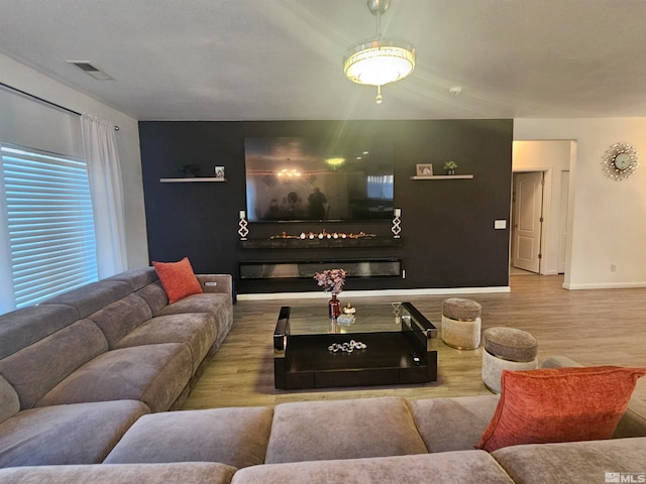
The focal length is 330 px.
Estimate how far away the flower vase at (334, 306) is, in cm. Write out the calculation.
Endpoints: (334, 293), (335, 318)
Real span ≈ 24.4 cm
Span in the image = sqrt((335 - 334)^2 + (318 - 293)^2) = 25 px
Distance = focal length * real span / span in the image = 330 * 24.4 / 25 = 322.1 cm
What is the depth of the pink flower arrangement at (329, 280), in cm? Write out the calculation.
Endpoints: (313, 277), (346, 277)
Real span ≈ 31.5 cm
Span in the image = 346 - 313 = 33 px
Distance = focal length * real span / span in the image = 330 * 31.5 / 33 = 315.0 cm
